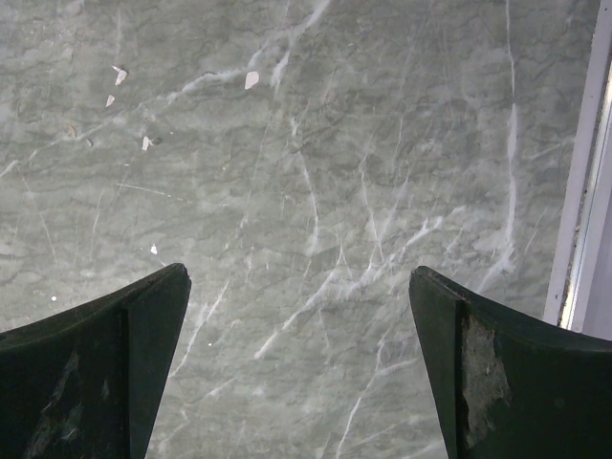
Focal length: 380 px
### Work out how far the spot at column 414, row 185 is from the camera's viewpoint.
Approx. 23.0 cm.

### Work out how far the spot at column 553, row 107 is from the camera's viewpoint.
Approx. 22.0 cm.

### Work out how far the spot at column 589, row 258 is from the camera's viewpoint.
Approx. 25.5 cm.

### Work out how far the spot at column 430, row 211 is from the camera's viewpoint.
Approx. 23.3 cm.

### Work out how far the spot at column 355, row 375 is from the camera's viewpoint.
Approx. 25.7 cm.

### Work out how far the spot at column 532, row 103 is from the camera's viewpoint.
Approx. 21.9 cm.

